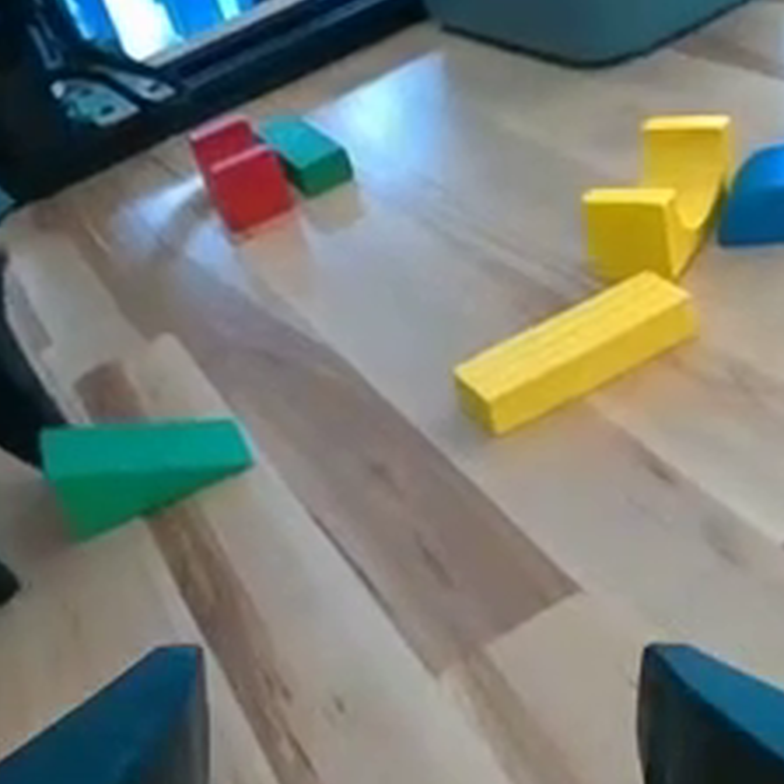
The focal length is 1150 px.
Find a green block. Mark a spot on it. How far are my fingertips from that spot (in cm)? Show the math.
Where the fingertips would meet: pixel (441, 691), depth ≈ 10.9 cm
Green block: pixel (124, 470), depth ≈ 35.8 cm
Ahead = object depth − fingertip depth = 35.8 − 10.9 = 24.9 cm
Right of the fingertips ≈ -7.5 cm
Down from the fingertips ≈ -2.6 cm
Distance = √(ahead² + right² + down²) = √(24.9² + (-7.5)² + (-2.6)²) = 26.1 cm
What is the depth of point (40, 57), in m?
0.611
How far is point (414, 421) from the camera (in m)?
0.360
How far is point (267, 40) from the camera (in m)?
0.667
